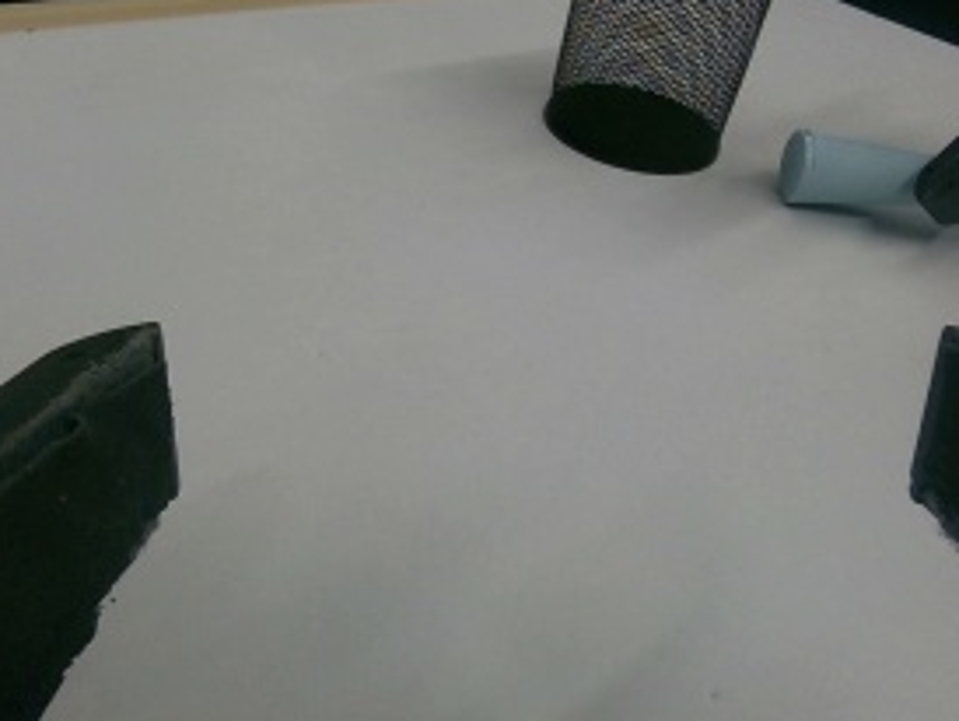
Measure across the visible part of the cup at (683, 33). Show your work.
Real span ≈ 7.6 cm
Opposite edges: (572, 11), (754, 47)
Span in the image = √((754 − 572)² + (47 − 11)²) = 186 px
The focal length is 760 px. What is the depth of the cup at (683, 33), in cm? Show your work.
Depth = focal length × real span / span in the image = 760 × 7.6 / 186 = 31.1 cm
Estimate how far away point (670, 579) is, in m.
0.17
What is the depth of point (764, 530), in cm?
18.9
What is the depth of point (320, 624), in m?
0.15
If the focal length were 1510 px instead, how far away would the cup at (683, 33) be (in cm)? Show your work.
Depth = focal length × real span / span in the image = 1510 × 7.6 / 186 = 61.7 cm
